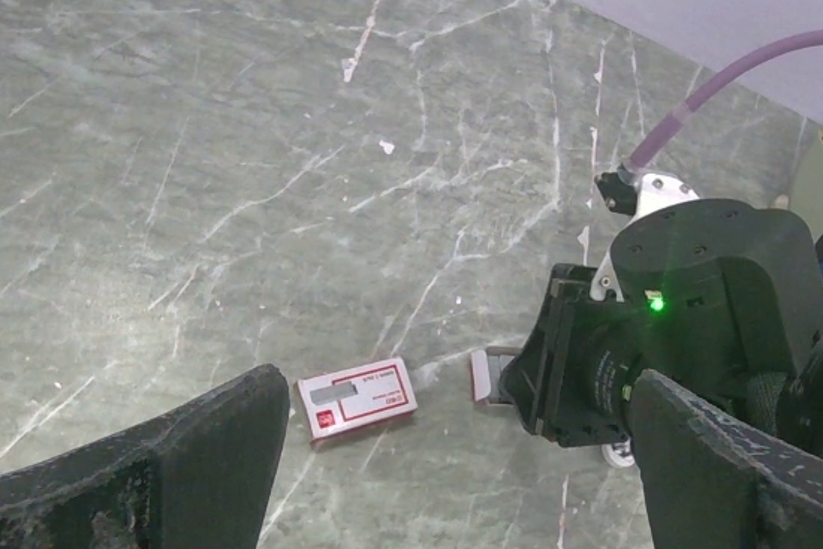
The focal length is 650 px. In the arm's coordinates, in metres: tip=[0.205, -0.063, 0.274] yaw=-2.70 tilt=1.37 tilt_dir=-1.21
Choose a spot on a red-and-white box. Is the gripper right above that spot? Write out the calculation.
Red-and-white box: at (355, 398)
Going straight down, the gripper lands at: (283, 527)
Offset right in the picture ≈ 0.030 m
Offset up in the picture ≈ 0.077 m
Picture right, in the arm's axes = (cos(yaw), sin(yaw)) = (cos(-2.70), sin(-2.70)) = (-0.904, -0.427)
Picture up, in the arm's axes = (-sin(yaw), cos(yaw)) = (0.427, -0.904)
Move = offset right * picture right + offset up * picture up = 0.030 * (-0.904, -0.427) + 0.077 * (0.427, -0.904) = (0.006, -0.082) m
New position = tip + move = (0.205, -0.063) + (0.006, -0.082) = (0.211, -0.145) m
Length of the move = sqrt(0.006^2 + (-0.082)^2) = 0.082 m
Lined up (within 0.02 m)? 0.082 >= 0.02, so no
